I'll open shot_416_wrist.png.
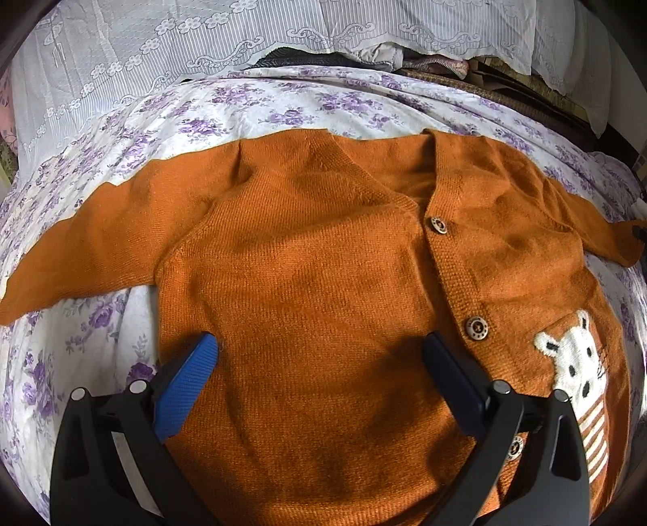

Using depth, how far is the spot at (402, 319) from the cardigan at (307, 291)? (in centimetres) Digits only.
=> 4.4
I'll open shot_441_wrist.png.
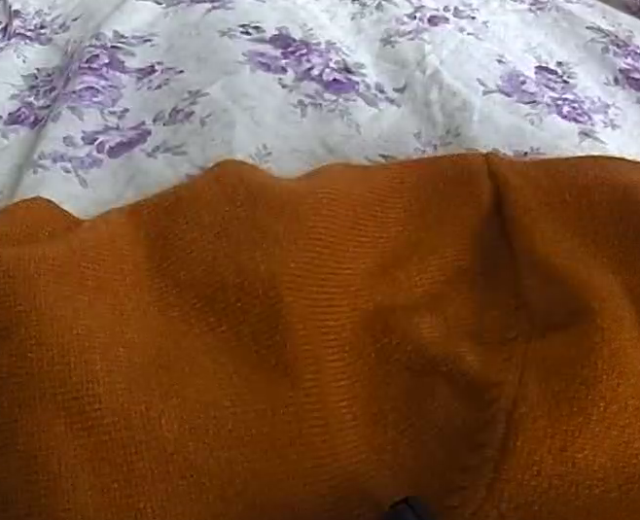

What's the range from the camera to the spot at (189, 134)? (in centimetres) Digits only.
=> 17.9
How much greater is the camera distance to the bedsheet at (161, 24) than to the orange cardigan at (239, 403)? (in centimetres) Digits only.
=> 13.2
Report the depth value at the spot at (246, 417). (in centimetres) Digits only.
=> 10.5
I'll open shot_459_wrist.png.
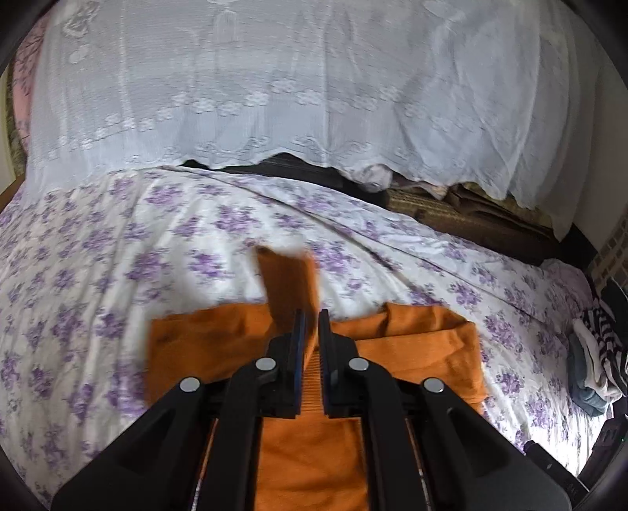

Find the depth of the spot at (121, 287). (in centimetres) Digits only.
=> 24.0
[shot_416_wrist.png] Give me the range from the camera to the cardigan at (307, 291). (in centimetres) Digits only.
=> 11.2
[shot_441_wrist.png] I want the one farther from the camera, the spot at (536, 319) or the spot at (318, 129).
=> spot at (318, 129)
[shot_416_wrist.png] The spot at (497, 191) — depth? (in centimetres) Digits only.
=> 15.9
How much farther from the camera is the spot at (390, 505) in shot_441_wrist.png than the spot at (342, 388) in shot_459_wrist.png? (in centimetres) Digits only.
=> 3.5
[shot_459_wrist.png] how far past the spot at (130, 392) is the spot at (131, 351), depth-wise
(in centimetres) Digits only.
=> 3.1
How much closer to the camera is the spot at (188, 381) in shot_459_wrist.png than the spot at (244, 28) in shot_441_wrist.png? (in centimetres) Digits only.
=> 16.9
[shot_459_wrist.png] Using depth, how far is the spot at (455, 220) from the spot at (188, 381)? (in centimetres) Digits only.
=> 62.0
